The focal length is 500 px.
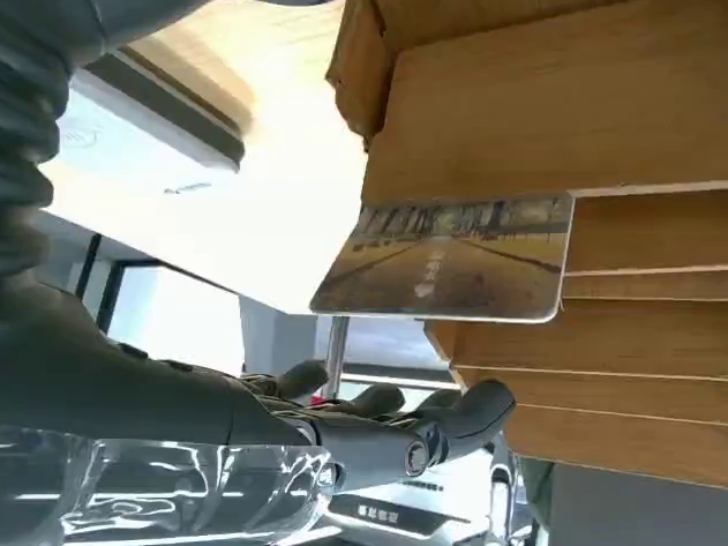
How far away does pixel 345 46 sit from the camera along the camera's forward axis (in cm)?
13.7

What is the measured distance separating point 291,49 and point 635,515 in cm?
30.5

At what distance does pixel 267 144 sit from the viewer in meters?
0.29

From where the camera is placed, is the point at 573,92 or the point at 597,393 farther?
the point at 597,393

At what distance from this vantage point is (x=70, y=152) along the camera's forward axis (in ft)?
0.87

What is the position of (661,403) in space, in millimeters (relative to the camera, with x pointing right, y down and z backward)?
(106, 46, -170)

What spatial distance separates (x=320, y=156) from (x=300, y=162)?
0.02m

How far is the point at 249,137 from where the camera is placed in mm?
282

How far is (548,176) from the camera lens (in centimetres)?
11.5

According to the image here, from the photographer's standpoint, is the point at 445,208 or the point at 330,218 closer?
the point at 445,208

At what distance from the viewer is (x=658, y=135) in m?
0.11

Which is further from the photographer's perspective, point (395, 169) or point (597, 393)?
point (597, 393)

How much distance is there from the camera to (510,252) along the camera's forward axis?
106 millimetres

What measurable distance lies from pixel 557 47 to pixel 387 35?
0.05 m

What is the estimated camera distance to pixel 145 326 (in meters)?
3.37

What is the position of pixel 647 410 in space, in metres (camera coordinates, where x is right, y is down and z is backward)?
(0.101, 0.049, -0.172)

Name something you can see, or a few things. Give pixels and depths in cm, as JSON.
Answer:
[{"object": "picture card", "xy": [453, 259], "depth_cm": 11.1}]

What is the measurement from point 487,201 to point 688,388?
111 mm
